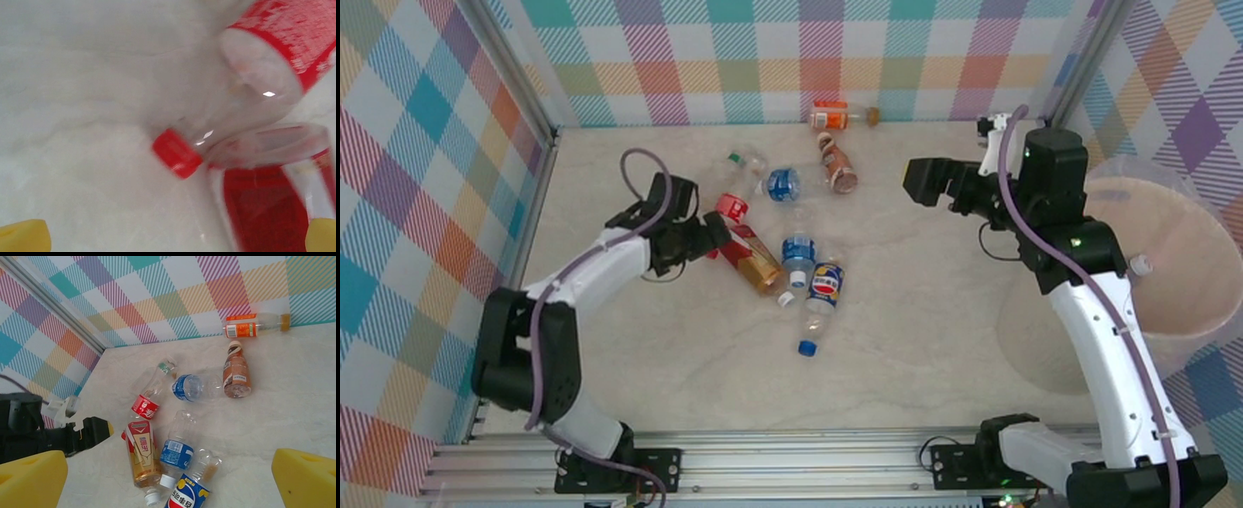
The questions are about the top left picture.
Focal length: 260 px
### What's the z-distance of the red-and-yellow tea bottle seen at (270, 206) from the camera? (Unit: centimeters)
It's about 12.7cm away.

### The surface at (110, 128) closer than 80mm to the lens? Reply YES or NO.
NO.

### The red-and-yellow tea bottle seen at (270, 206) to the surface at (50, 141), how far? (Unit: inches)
My estimate is 5.0in.

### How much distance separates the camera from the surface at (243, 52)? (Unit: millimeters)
Close to 139mm.

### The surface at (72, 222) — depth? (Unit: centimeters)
It's about 16.1cm away.

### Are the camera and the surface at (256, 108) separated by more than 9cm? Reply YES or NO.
YES.

